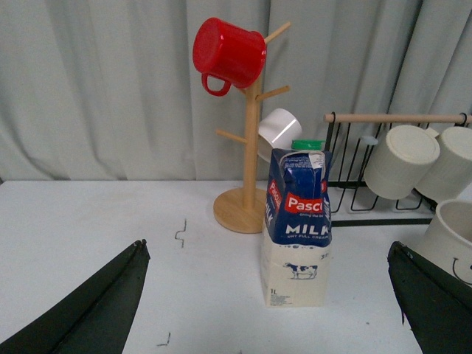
With one ping from a sonar on the camera, would it pick up the echo off the wooden mug tree before the one off the cup? no
Rebuilding this photo as paper cutout layers, should the cup be placed behind the wooden mug tree? no
If this photo were turned upside down, which would then appear lower in it: the cup or the white mug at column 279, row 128? the cup
Sweeping your gaze up the frame from its lower edge, which would you notice first, the cup or the wooden mug tree? the wooden mug tree
